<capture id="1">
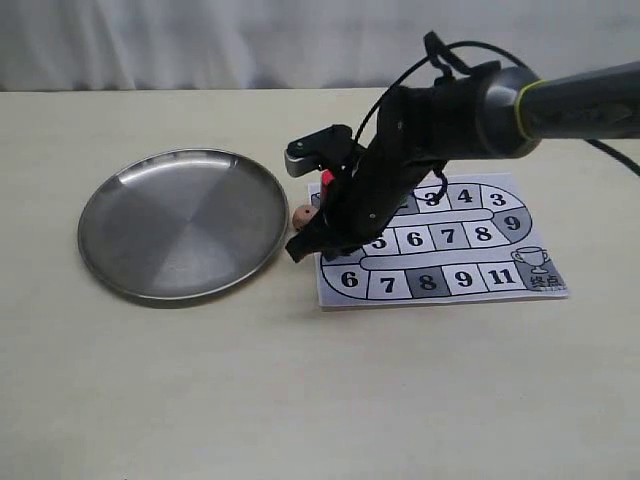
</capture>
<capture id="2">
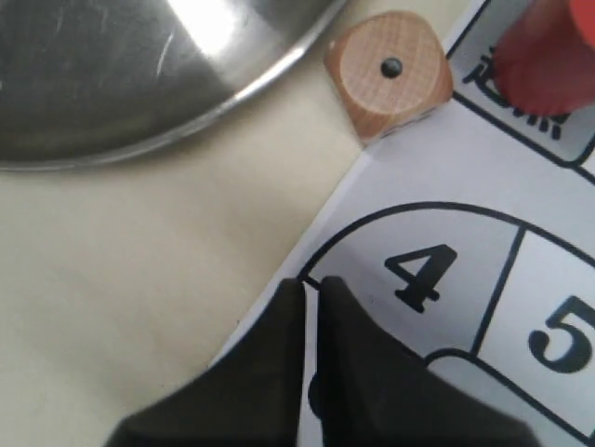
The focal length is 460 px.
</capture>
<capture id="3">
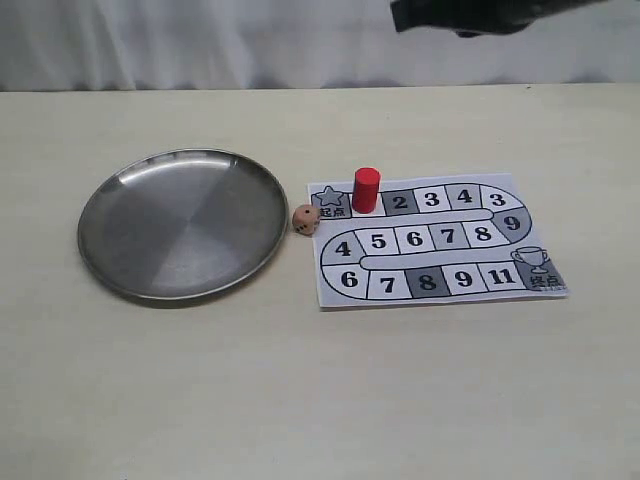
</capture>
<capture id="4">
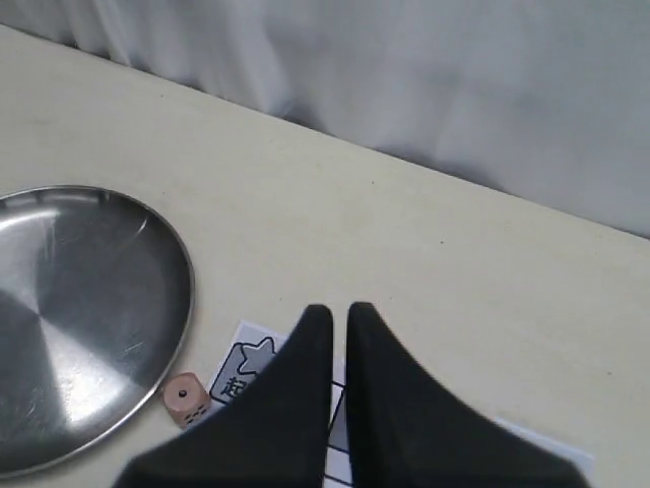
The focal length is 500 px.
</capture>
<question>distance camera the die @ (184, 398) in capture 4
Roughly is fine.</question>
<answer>0.37 metres or so.</answer>
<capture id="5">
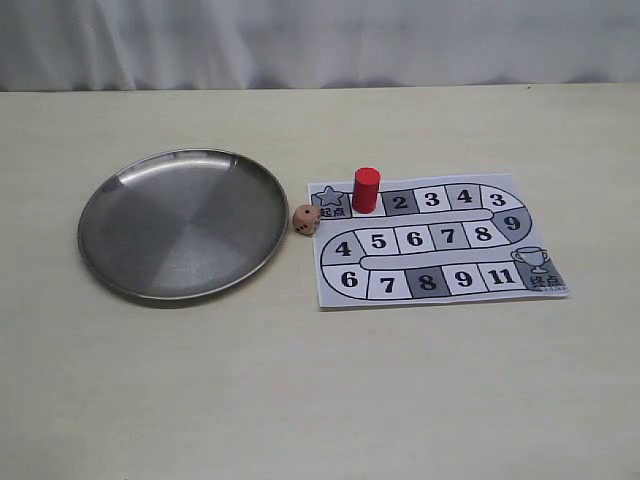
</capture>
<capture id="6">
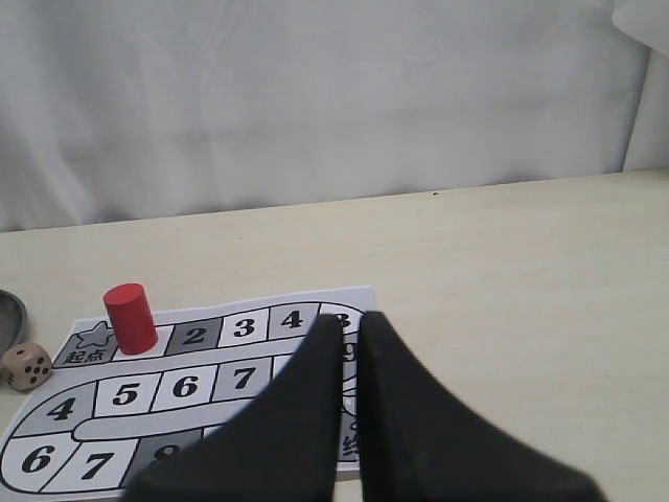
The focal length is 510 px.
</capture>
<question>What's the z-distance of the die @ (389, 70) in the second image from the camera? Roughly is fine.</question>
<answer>The camera is 0.12 metres from the die @ (389, 70) in the second image.</answer>
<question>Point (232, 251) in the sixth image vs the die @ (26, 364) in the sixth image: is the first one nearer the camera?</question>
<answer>No.</answer>
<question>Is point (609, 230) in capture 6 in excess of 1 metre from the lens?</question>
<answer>No.</answer>
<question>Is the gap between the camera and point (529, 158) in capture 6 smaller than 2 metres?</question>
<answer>Yes.</answer>
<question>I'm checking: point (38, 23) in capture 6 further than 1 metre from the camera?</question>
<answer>No.</answer>
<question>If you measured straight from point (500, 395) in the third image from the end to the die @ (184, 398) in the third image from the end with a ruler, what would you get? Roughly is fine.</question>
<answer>It's about 0.25 metres.</answer>
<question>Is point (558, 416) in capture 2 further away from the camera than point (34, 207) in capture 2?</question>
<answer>No.</answer>
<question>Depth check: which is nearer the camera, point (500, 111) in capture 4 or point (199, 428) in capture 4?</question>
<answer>It looks like point (199, 428) in capture 4 is nearer.</answer>
